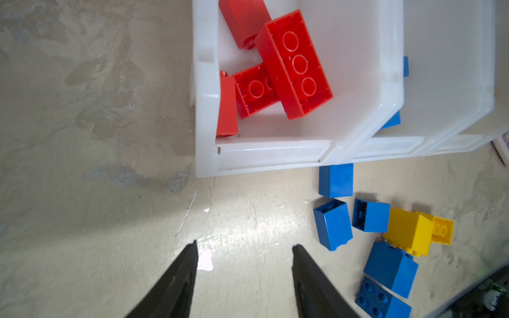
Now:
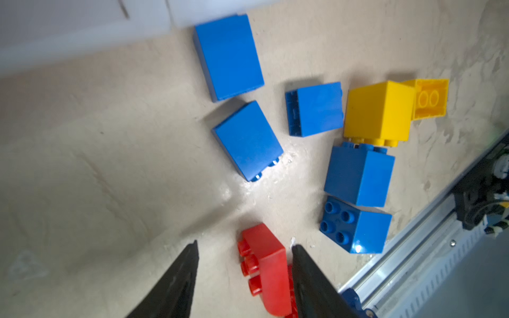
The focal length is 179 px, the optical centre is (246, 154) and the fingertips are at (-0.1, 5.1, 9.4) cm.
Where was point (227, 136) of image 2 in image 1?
[328, 219]
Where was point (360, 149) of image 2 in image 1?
[397, 252]
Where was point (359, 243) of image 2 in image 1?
out of view
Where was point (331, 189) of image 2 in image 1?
[370, 272]
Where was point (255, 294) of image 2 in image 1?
out of view
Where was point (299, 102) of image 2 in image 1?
[366, 210]
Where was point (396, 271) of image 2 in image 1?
out of view
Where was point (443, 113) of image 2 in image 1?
[449, 242]
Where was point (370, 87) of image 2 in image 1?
[406, 212]
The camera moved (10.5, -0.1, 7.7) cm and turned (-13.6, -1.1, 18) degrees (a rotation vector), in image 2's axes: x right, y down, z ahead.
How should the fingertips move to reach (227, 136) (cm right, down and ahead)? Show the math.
Match in image 1: (328, 219)
Lens distortion: small
Without the rotation = (328, 219) rotated by (13.6, 1.1, -18) degrees = (338, 147)
Shift in x = 338 - 227 = 111 px
Pixels from centre = 338 - 246 = 92 px
Depth = (focal length × move right - pixels from centre × move ahead) / shift = (179 × 10.5 - 92 × 7.7) / 111 = (1879.5 - 708.4) / 111 = 1171.1 / 111 = 10.6 cm
Right of the camera = (x - centre x) × depth / focal length = (227 - 246) × 10.6 / 179 = -1.1 cm
Down from the camera = (y - centre y) × depth / focal length = (136 - 154) × 10.6 / 179 = -1.1 cm
From the fingertips = (right, down, depth) - fingertips = (-1.1, -1.1, 10.6) - (-0.1, 5.1, 9.4) = (-1.0, -6.2, 1.2) cm
Would closing now pinch that exact spot? no
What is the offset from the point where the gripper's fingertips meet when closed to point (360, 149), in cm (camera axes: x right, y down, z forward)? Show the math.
Match in image 1: (397, 252)
Lens distortion: small
Without the rotation = (397, 252) rotated by (13.6, 1.1, -18) degrees = (408, 157)
Shift in x = 408 - 360 = 48 px
Pixels from centre = 408 - 246 = 162 px
Depth = (focal length × move right - pixels from centre × move ahead) / shift = (179 × 10.5 - 162 × 7.7) / 48 = (1879.5 - 1247.4) / 48 = 632.1 / 48 = 13.2 cm
Right of the camera = (x - centre x) × depth / focal length = (360 - 246) × 13.2 / 179 = 8.4 cm
Down from the camera = (y - centre y) × depth / focal length = (149 - 154) × 13.2 / 179 = -0.4 cm
From the fingertips = (right, down, depth) - fingertips = (8.4, -0.4, 13.2) - (-0.1, 5.1, 9.4) = (8.5, -5.5, 3.8) cm
Would closing now pinch that exact spot? no
